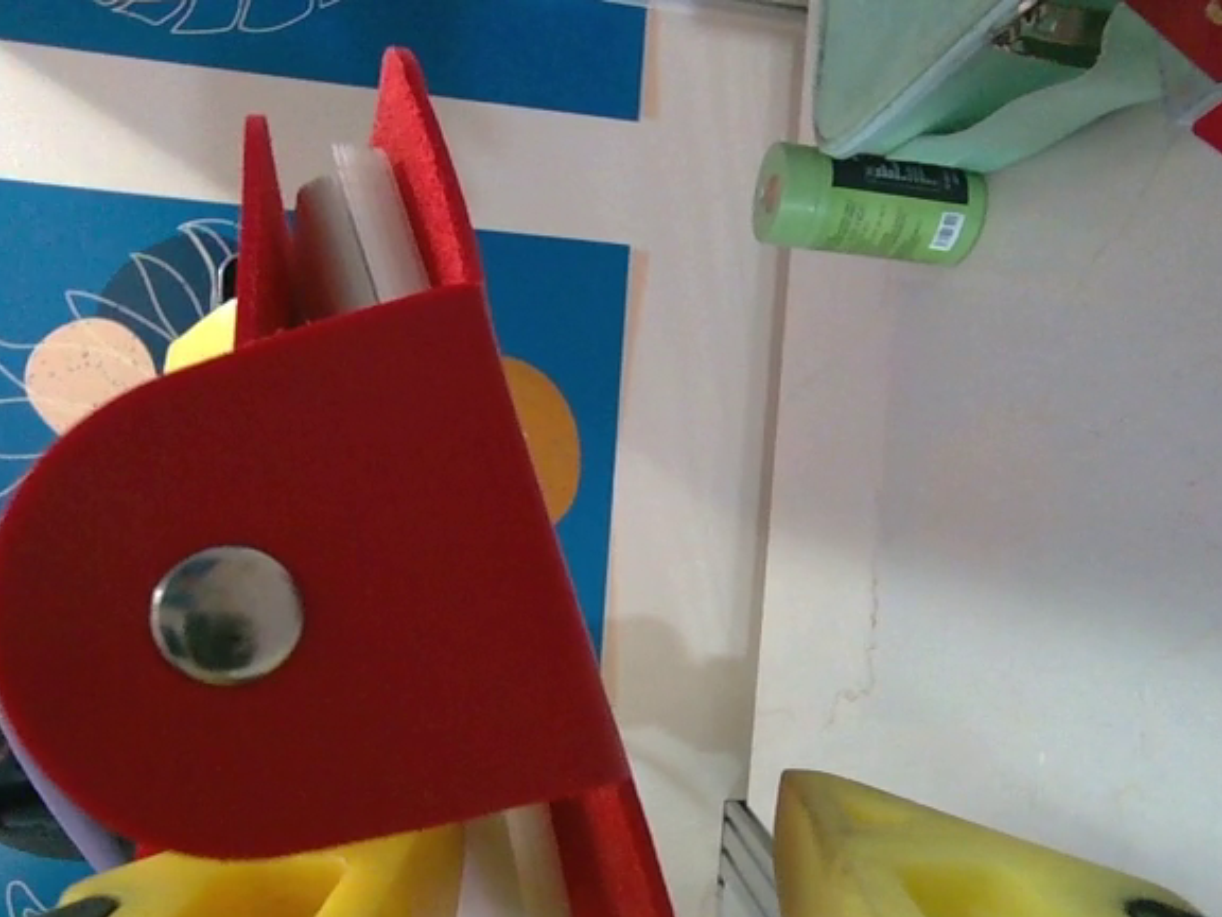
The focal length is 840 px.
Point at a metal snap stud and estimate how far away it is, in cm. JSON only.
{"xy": [225, 612], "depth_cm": 5.9}
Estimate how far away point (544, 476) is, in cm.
72.0
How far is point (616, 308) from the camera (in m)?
0.723
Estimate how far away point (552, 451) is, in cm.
72.0
